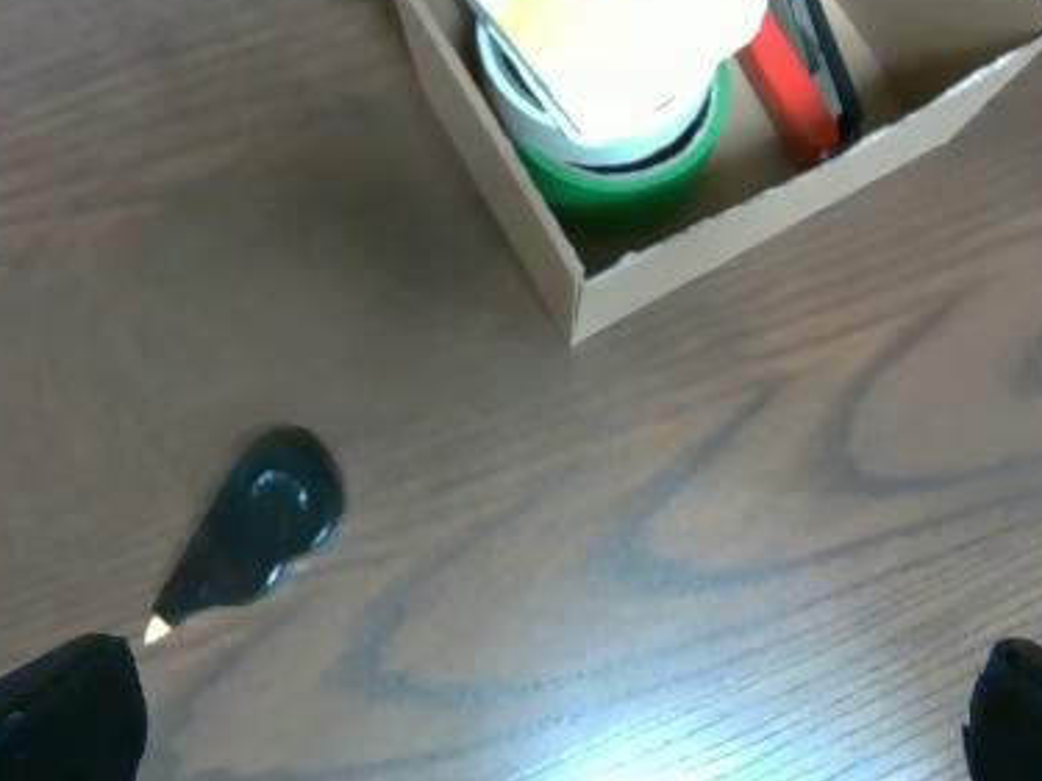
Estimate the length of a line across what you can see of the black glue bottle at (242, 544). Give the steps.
Physical size: about 3.9 cm
Edges: (201, 518), (283, 570)
Size in the image = sqrt((283 - 201)^2 + (570 - 518)^2) = 97 px
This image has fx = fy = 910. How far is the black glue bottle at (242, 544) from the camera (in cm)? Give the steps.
Depth = focal length * physical size / size in the image = 910 * 3.9 / 97 = 36.6 cm
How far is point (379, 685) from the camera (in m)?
0.35
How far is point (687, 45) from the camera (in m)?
0.30
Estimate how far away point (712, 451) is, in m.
0.37
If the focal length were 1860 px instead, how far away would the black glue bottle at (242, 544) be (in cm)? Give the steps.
Depth = focal length * physical size / size in the image = 1860 * 3.9 / 97 = 74.8 cm
